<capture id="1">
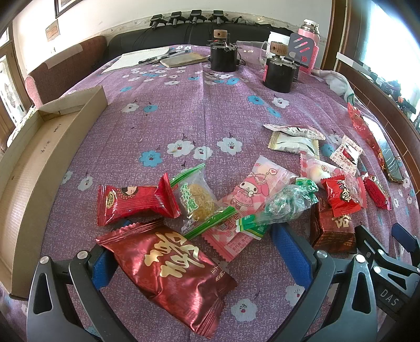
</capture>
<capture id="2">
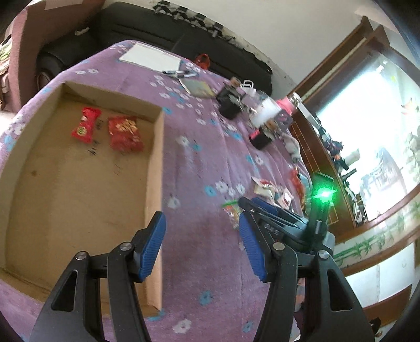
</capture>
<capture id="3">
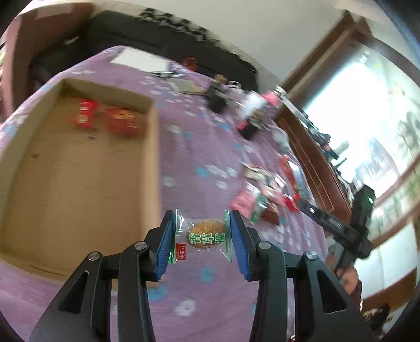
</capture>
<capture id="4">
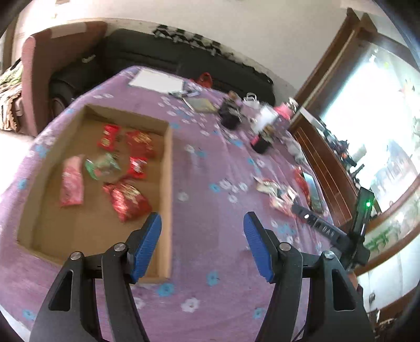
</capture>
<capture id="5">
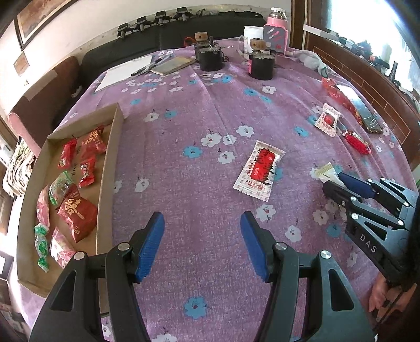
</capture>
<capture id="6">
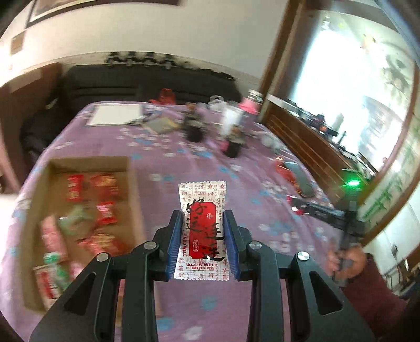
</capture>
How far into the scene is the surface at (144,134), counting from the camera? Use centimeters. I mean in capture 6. Seen from the camera, the surface at (144,134) lies at a depth of 46.5 cm.
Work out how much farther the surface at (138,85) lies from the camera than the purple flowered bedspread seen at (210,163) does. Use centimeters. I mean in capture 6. Relative to the purple flowered bedspread seen at (210,163), the surface at (138,85) is further back by 78.4 cm.
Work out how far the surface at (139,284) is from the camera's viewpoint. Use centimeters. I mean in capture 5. The scene depth at the surface at (139,284) is 12.1 cm.
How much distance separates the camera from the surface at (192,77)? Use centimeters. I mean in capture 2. The estimated depth of the surface at (192,77) from the camera is 46.9 cm.
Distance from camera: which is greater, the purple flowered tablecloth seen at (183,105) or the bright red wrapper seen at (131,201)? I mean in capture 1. Out of the purple flowered tablecloth seen at (183,105) and the bright red wrapper seen at (131,201), the one further from the camera is the purple flowered tablecloth.
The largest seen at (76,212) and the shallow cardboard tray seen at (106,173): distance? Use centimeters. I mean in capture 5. The direct distance between the largest seen at (76,212) and the shallow cardboard tray seen at (106,173) works out to 6.2 cm.
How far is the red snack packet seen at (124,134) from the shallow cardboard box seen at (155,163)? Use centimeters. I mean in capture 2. Going straight from the red snack packet seen at (124,134) to the shallow cardboard box seen at (155,163) covers 6.5 cm.
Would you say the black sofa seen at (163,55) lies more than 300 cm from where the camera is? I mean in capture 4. No
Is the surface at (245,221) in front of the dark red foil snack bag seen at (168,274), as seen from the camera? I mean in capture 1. No
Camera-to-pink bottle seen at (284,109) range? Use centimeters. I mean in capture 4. The z-distance from the camera to the pink bottle seen at (284,109) is 58.8 cm.
